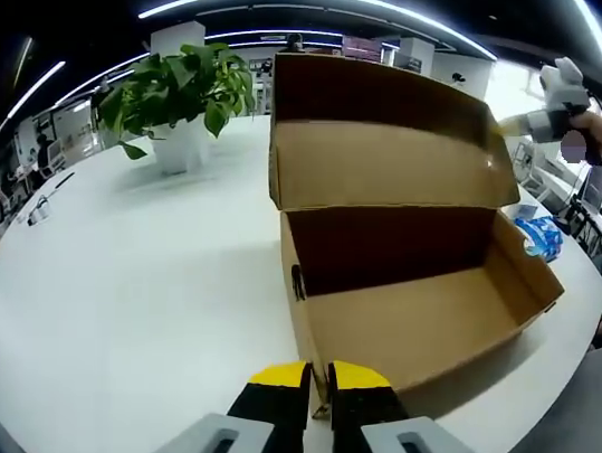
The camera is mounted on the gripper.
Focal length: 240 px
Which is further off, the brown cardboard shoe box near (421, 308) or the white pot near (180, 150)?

The white pot.

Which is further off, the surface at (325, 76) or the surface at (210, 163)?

The surface at (210, 163).

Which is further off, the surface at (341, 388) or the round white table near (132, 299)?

The round white table near (132, 299).

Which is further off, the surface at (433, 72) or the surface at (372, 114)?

The surface at (433, 72).

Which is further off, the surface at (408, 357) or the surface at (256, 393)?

The surface at (408, 357).

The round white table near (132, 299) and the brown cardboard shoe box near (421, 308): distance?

13.1 inches.

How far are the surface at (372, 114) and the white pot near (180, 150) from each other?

15.8 inches.

